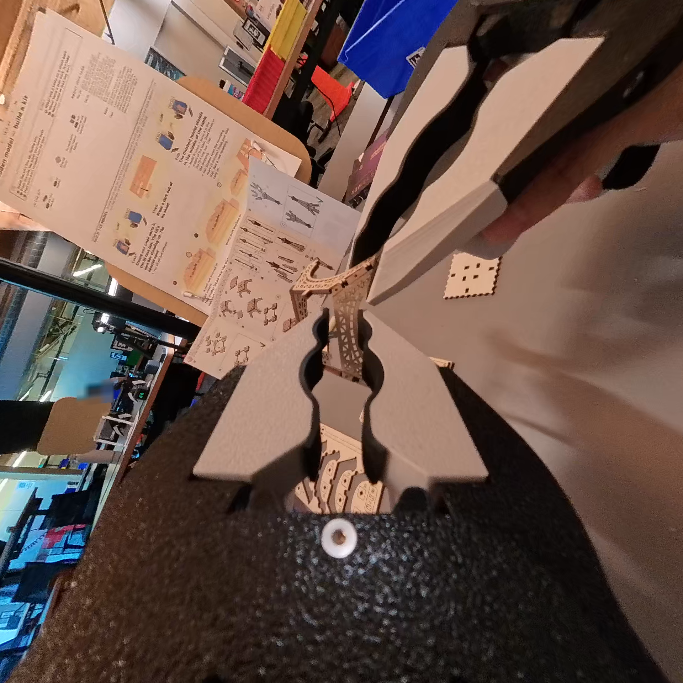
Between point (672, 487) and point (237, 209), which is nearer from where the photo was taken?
point (672, 487)

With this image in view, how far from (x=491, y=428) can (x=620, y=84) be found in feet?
0.31

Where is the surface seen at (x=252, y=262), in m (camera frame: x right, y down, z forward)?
(-0.139, -0.124, 0.449)

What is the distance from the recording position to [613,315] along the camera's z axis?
0.566 ft

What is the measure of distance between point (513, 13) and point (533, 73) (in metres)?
0.03

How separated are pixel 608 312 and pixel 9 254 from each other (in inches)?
286.49

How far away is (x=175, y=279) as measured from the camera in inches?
18.68

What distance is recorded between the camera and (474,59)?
11.5cm

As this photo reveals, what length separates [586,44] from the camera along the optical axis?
8.0cm

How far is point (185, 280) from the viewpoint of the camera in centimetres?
47.5

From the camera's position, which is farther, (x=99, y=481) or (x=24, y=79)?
(x=99, y=481)

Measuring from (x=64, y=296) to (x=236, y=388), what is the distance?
0.85 m

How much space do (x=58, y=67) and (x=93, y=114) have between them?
0.08m

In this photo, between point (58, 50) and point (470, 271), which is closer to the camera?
point (470, 271)

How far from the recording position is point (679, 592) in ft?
0.41

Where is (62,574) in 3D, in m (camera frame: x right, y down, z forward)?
(-2.359, 1.969, 2.420)

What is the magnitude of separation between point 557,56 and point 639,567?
0.693 ft

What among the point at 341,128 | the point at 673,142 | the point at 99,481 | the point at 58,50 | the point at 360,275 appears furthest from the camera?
the point at 99,481

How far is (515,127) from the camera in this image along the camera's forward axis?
3.54 inches

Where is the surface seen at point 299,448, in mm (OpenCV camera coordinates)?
(-10, 26, 69)

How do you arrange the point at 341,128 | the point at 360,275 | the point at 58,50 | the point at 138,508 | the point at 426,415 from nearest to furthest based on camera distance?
the point at 138,508 → the point at 426,415 → the point at 360,275 → the point at 58,50 → the point at 341,128

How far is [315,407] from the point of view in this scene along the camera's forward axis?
0.08 meters

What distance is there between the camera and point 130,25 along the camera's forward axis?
495.3 centimetres
